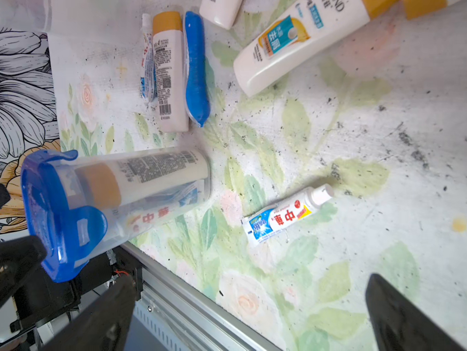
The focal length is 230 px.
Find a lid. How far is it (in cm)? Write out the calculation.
Position in the image: (56, 223)
Edge pixels: (39, 150), (83, 266)
Apparent size = sqrt((83 - 39)^2 + (266 - 150)^2) = 124 px
Real size ≈ 8.4 cm
Depth = focal length * real size / apparent size = 230 * 8.4 / 124 = 15.6 cm
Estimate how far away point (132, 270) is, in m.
0.40
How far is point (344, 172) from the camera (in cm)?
18.4
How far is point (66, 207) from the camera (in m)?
0.15
